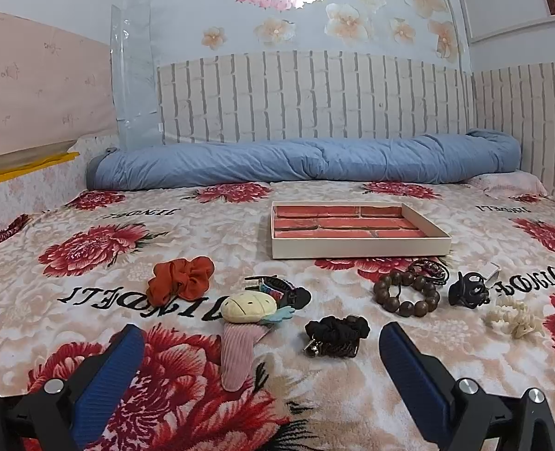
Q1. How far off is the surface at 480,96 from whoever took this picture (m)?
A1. Depth: 1.244 m.

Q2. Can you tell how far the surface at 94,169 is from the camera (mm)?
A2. The camera is 1049 mm from the surface at 94,169.

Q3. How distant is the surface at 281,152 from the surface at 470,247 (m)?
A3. approx 0.762 m

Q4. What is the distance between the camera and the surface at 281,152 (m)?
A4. Somewhere near 1.068 m.

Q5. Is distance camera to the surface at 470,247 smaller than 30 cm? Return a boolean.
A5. false

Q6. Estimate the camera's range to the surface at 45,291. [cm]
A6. 34.7 cm from the camera.

